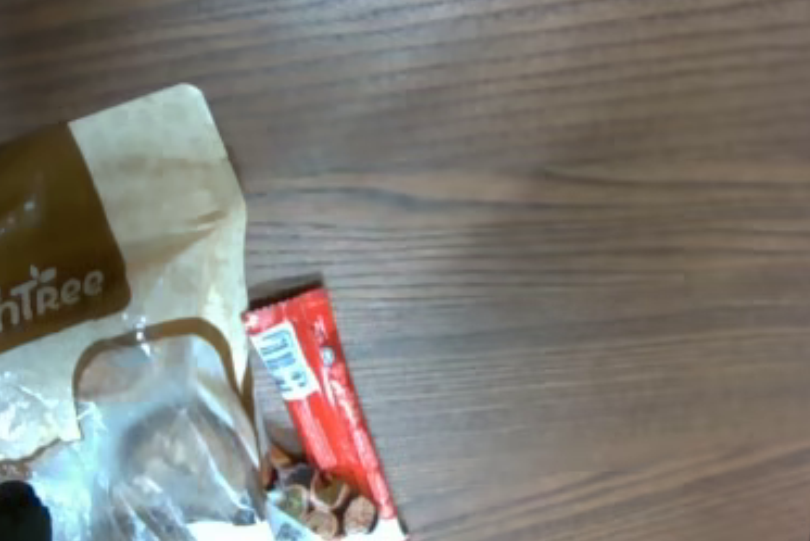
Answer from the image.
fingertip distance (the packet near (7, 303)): 7.3 in
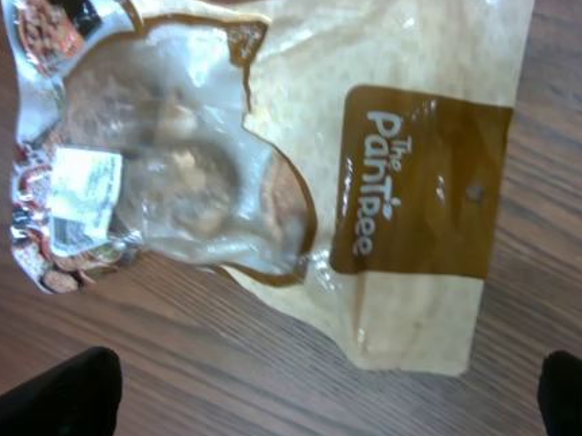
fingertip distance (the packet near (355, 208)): 3.0 in
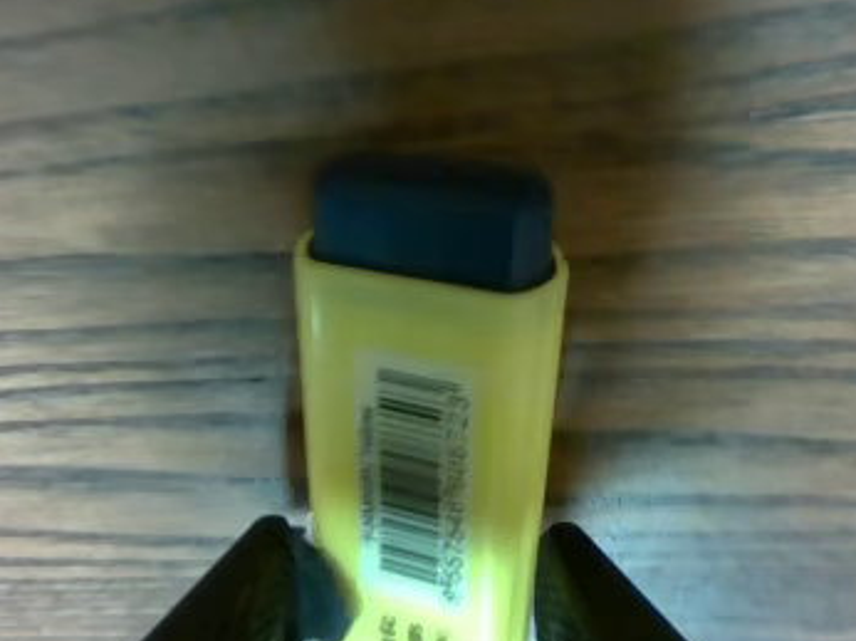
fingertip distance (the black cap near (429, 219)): 1.8 in
